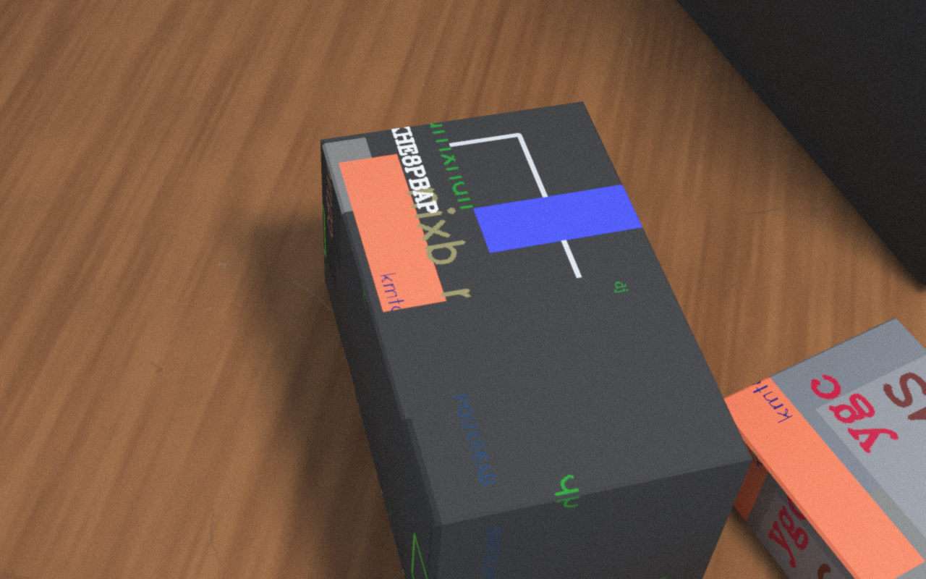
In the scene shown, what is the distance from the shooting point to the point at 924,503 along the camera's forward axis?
14.03 inches

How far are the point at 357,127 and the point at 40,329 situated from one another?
133mm

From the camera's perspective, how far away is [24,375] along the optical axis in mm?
400

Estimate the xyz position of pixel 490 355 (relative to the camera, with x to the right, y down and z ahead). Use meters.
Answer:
(0.007, 0.017, 0.335)

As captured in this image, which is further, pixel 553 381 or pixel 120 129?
pixel 120 129

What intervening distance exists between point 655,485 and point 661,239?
14.8 cm

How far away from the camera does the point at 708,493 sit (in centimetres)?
32.9

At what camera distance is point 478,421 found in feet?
1.058

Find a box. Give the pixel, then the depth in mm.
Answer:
(521, 355), 336 mm

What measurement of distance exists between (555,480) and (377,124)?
0.659 ft

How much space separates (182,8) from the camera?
0.511 meters

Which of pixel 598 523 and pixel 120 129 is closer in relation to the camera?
pixel 598 523

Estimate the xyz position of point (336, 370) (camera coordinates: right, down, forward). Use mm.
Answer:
(-38, 25, 408)

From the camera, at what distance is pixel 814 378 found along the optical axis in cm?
38.1

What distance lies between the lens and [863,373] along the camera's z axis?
0.383 meters

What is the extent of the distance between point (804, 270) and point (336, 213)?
0.542 feet

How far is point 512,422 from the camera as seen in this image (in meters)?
0.323

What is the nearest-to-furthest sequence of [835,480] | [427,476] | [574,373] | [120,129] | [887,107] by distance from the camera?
[427,476] → [574,373] → [835,480] → [887,107] → [120,129]
